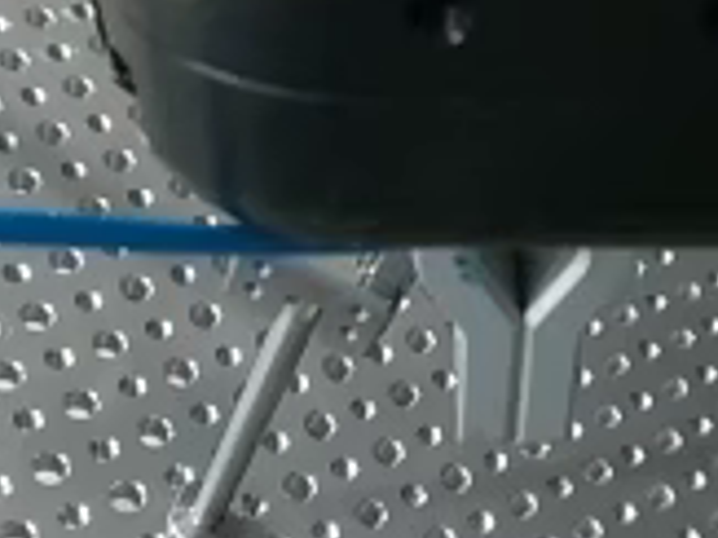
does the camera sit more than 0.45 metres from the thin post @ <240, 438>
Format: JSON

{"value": false}

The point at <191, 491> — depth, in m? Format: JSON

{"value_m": 0.338}

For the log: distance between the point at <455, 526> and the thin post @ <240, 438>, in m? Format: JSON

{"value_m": 0.086}

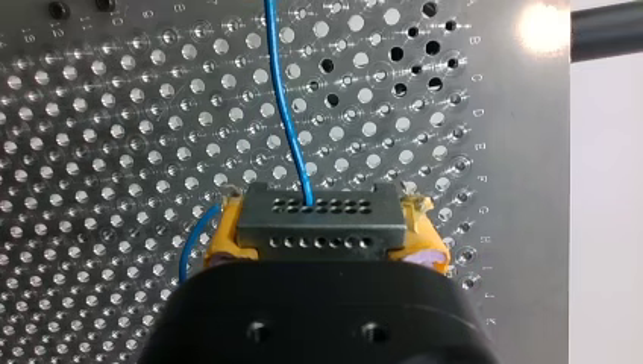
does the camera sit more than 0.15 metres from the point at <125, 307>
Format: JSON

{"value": true}

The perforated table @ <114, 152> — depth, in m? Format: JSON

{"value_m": 0.301}

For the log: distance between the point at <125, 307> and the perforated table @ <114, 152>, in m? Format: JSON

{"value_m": 0.119}

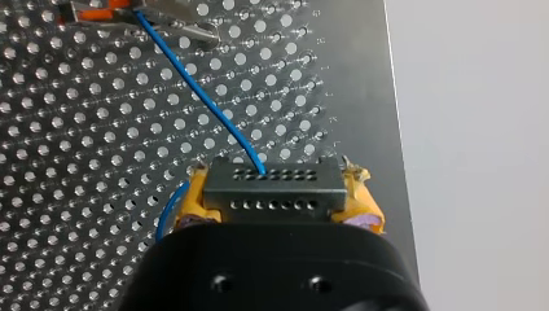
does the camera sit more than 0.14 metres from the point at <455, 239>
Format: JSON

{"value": true}

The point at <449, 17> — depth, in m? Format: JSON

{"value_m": 0.296}

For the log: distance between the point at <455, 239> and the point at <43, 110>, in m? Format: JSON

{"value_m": 0.366}

